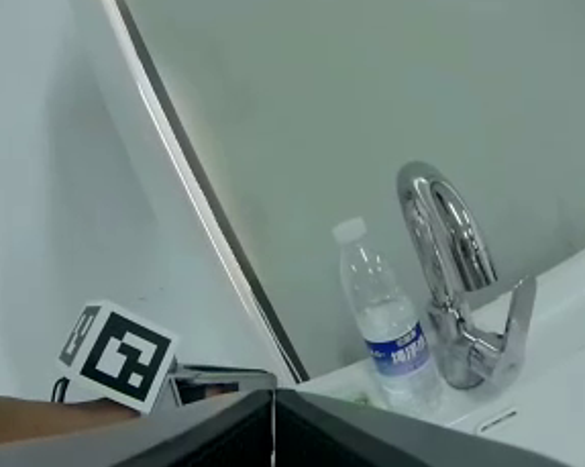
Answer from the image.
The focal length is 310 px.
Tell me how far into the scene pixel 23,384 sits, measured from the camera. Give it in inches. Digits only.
16.7
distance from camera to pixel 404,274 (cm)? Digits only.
57.5
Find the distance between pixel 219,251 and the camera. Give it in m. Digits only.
0.557
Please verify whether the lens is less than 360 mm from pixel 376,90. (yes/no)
no
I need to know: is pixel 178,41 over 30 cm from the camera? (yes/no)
yes
